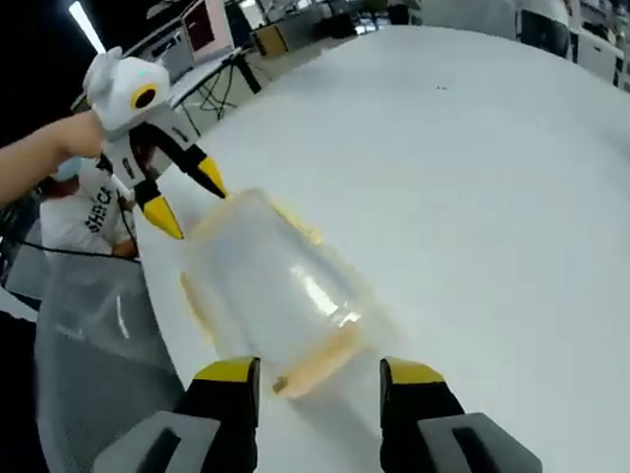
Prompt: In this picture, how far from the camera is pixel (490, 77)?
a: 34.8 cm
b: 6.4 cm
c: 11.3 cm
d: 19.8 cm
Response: a

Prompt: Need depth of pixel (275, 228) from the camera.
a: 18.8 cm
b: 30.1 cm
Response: b

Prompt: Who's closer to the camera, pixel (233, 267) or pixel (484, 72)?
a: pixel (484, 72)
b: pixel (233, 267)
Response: b

